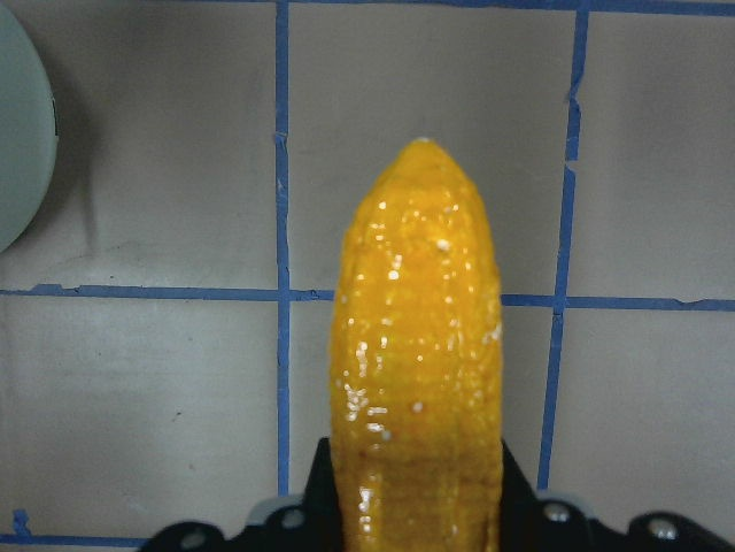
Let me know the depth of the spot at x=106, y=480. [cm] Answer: 48.2 cm.
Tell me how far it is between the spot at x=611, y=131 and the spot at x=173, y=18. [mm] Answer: It's about 360 mm.
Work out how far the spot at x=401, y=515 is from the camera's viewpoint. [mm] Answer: The depth is 124 mm.
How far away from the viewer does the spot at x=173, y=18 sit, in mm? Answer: Estimated at 415 mm.
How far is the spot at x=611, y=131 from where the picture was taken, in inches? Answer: That's 17.0 in.
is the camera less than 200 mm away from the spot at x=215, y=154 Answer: No
